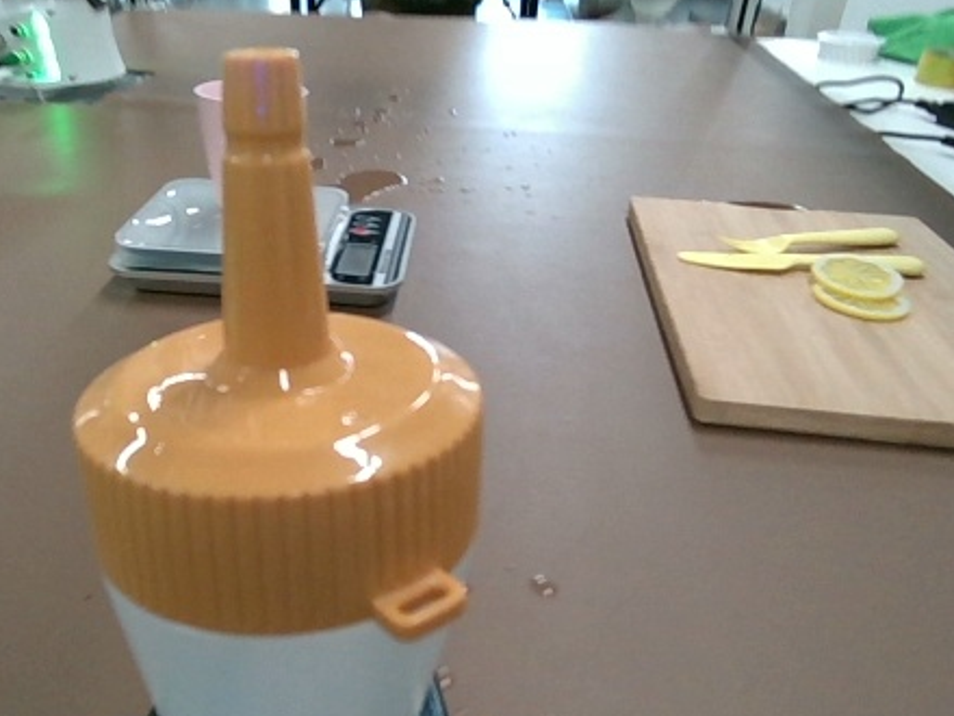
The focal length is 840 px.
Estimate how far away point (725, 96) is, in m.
1.130
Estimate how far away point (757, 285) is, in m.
0.574
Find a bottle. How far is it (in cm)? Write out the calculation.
Location: (280, 458)
Opposite edges: (85, 476), (478, 476)
Size in the image = 478 - 85 = 393 px
Real size ≈ 4.0 cm
Depth = focal length · real size / size in the image = 840 · 4.0 / 393 = 8.5 cm
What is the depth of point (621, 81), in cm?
119.9
